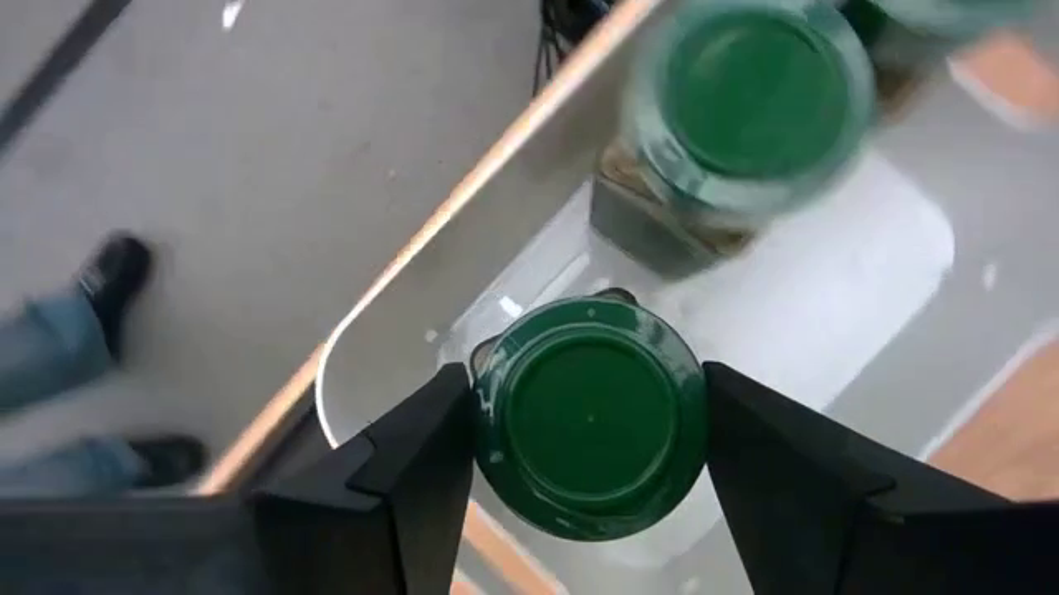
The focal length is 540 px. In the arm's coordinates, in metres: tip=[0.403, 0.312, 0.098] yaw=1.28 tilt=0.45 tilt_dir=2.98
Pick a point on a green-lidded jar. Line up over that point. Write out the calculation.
Green-lidded jar: pixel (583, 418)
Going straight down, the gripper lands at: (583, 396)
Error right in the image ≈ 0.000 m
Error up in the image ≈ -0.002 m
Image right, in the arm's axes = (cos(yaw), sin(yaw)) = (cos(1.28), sin(1.28)) = (0.287, 0.958)
Image up, in the arm's axes = (-sin(yaw), cos(yaw)) = (-0.958, 0.287)
Move = error right × image right + error up × image up = 0.000 × (0.287, 0.958) + (-0.002) × (-0.958, 0.287) = (0.002, -0.001) m
New position = tip + move = (0.403, 0.312) + (0.002, -0.001) = (0.405, 0.311) m
Length of the move = √(0.002² + (-0.001)²) = 0.002 m
Already lined up (within 0.02 m)? 0.002 < 0.02, so yes
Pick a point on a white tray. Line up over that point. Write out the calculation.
White tray: pixel (894, 266)
Going straight down, the gripper lands at: (583, 396)
Error right in the image ≈ 0.116 m
Error up in the image ≈ 0.040 m
Image right, in the arm's axes = (cos(yaw), sin(yaw)) = (cos(1.28), sin(1.28)) = (0.287, 0.958)
Image up, in the arm's axes = (-sin(yaw), cos(yaw)) = (-0.958, 0.287)
Move = error right × image right + error up × image up = 0.116 × (0.287, 0.958) + 0.040 × (-0.958, 0.287) = (-0.005, 0.123) m
New position = tip + move = (0.403, 0.312) + (-0.005, 0.123) = (0.398, 0.435) m
Length of the move = √((-0.005)² + 0.123²) = 0.123 m
Already lined up (within 0.02 m)? 0.123 ≥ 0.02, so no
